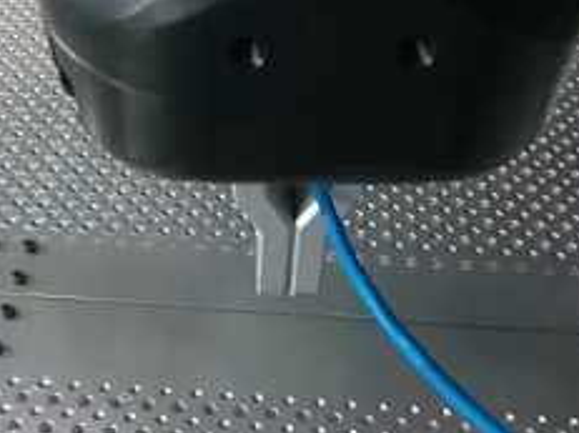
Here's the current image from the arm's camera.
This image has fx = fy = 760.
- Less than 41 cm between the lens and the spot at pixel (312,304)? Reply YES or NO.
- NO
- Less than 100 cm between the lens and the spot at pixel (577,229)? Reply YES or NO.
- YES
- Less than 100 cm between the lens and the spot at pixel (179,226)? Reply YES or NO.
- YES
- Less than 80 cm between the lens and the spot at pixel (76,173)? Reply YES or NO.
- YES
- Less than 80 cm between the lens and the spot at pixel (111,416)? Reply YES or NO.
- YES
